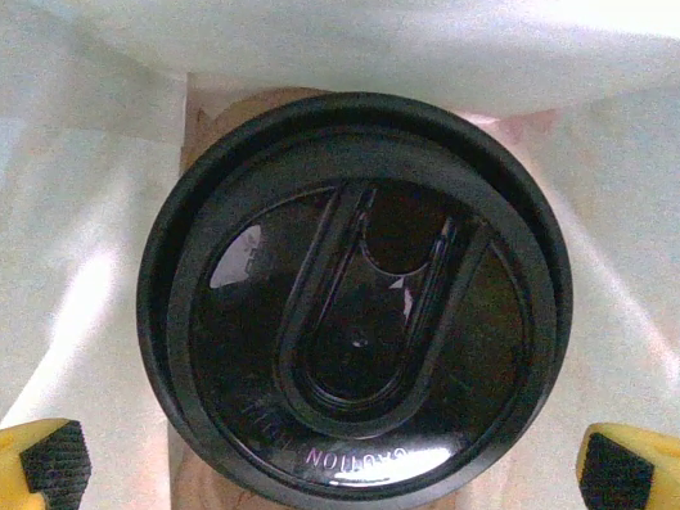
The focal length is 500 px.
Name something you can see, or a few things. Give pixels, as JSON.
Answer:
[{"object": "takeout coffee", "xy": [354, 341]}, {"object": "paper bag", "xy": [64, 212]}]

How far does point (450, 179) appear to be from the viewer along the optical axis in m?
0.09

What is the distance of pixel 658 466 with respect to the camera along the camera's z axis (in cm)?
7.2

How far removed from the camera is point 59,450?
8.3 cm

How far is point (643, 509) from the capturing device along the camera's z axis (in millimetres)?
75

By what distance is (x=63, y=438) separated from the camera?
0.275 ft

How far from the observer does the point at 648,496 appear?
0.07 meters

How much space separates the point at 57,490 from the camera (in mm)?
83
